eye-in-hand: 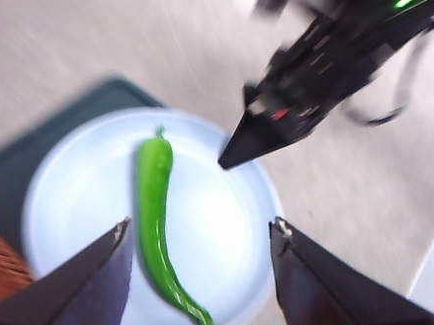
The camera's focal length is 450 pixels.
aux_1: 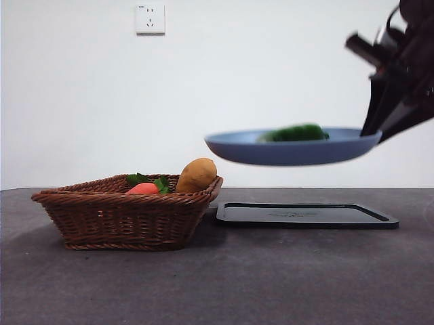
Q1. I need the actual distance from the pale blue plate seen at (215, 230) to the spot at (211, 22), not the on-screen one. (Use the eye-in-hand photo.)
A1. About 406 mm.

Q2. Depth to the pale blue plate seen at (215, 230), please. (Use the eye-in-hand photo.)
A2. About 441 mm.

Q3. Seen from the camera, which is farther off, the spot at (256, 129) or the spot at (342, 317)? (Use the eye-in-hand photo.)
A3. The spot at (256, 129).

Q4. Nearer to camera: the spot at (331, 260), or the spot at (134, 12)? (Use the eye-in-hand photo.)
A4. The spot at (331, 260).

